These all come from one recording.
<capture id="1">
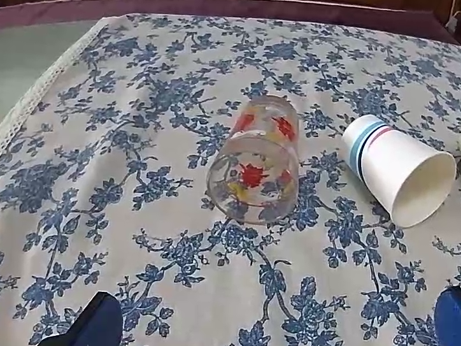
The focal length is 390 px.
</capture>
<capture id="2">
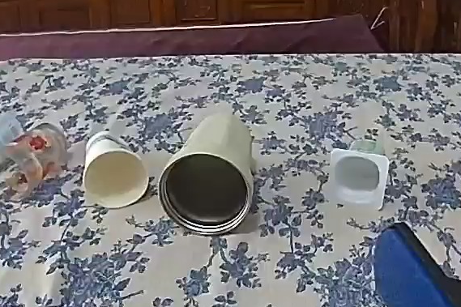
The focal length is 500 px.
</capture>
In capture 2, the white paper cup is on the left.
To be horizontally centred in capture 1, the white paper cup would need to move left.
